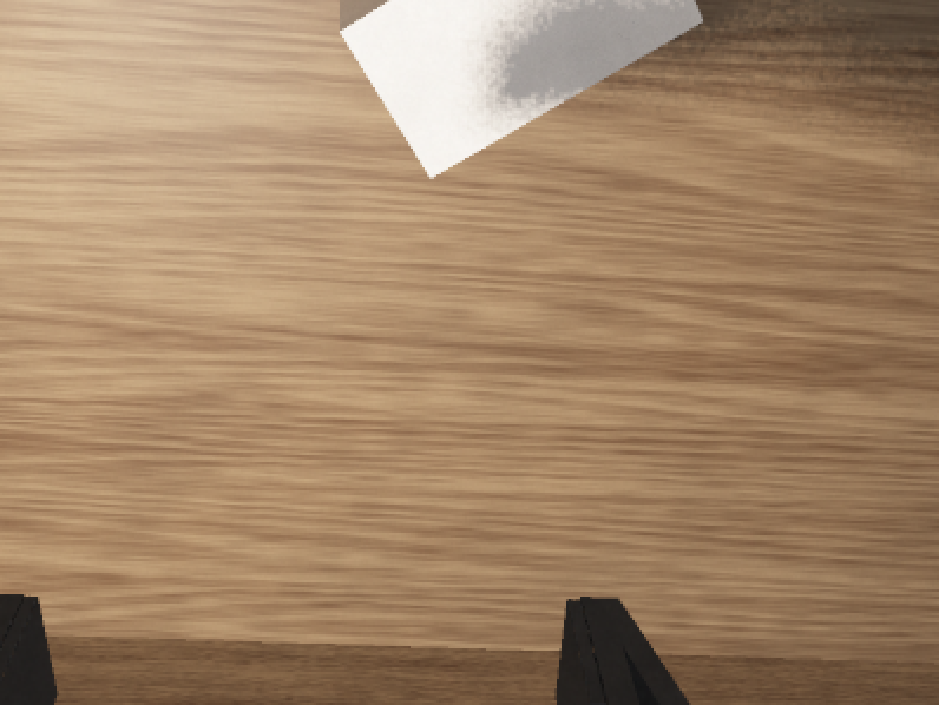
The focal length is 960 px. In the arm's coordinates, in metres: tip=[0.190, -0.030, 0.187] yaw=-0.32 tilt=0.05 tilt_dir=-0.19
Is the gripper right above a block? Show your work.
Block: at (520, 8)
Going straight down, the gripper lands at: (330, 84)
Gap right in the image ≈ 0.062 m
Gap up in the image ≈ 0.041 m
Image right, in the arm's axes = (cos(yaw), sin(yaw)) = (cos(-0.32), sin(-0.32)) = (0.949, -0.315)
Image up, in the arm's axes = (-sin(yaw), cos(yaw)) = (0.315, 0.949)
Move = gap right · image right + gap up · image up = 0.062 · (0.949, -0.315) + 0.041 · (0.315, 0.949) = (0.072, 0.019) m
New position = tip + move = (0.190, -0.030) + (0.072, 0.019) = (0.262, -0.011) m
Length of the move = √(0.072² + 0.019²) = 0.074 m
Lined up (within 0.02 m)? 0.074 ≥ 0.02, so no
